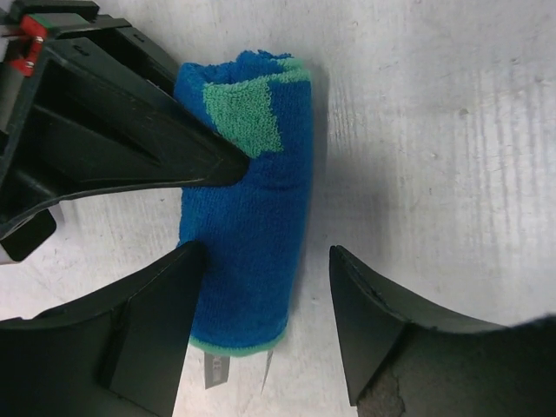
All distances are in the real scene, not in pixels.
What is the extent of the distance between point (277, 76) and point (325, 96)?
0.039 m

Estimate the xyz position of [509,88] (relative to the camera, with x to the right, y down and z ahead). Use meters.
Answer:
(0.094, -0.050, 0.136)

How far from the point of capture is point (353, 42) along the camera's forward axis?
5.91 inches

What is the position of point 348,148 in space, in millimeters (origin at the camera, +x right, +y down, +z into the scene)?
(34, -31, 162)

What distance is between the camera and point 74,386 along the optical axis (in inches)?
2.39

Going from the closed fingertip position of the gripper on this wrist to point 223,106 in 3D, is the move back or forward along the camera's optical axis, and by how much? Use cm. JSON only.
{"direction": "back", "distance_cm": 1.9}

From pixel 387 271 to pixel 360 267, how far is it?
6.6cm

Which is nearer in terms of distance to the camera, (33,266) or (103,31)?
(103,31)

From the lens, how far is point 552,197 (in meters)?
0.140

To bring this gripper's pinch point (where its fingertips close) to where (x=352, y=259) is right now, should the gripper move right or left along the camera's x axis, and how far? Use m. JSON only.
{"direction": "right", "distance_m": 0.032}

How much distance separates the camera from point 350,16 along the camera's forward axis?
14.8 centimetres

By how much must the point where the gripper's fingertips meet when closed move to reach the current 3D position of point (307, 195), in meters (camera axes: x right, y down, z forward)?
(0.019, -0.025, 0.006)

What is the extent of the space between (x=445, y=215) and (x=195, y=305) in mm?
117

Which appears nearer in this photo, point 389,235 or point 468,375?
point 468,375

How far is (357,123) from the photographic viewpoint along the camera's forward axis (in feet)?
0.519

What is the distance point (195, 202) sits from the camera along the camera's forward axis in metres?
0.150

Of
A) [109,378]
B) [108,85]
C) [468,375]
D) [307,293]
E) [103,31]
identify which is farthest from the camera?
[307,293]

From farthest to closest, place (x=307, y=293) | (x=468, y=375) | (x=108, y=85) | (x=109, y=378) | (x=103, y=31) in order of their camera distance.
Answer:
(x=307, y=293), (x=103, y=31), (x=108, y=85), (x=109, y=378), (x=468, y=375)

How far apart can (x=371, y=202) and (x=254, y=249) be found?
61 mm

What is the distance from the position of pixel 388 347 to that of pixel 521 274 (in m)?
0.119

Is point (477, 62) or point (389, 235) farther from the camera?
point (389, 235)

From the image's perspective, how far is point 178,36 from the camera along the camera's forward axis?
0.176m

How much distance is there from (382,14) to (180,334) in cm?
15.1

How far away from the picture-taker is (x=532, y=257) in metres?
0.148

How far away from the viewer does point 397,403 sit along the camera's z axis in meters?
0.070

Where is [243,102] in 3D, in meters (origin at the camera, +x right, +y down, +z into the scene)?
(-0.012, -0.041, 0.129)

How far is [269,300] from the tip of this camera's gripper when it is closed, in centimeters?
2.5
